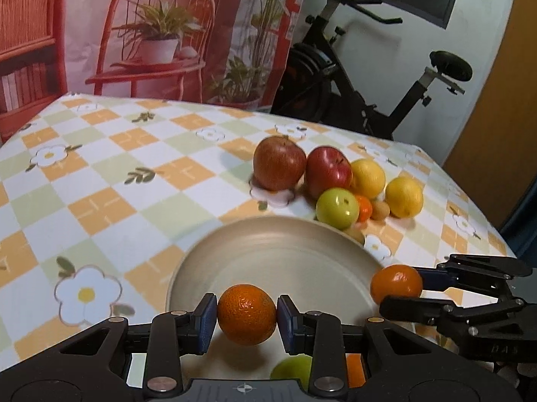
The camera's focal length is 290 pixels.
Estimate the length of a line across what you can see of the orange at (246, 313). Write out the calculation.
Real size ~ 3.3 cm
Opposite edges: (246, 284), (246, 345)
Apparent size = 345 - 284 = 61 px
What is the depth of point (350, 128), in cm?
122.0
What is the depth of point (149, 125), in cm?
39.3
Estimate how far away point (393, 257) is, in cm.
28.8
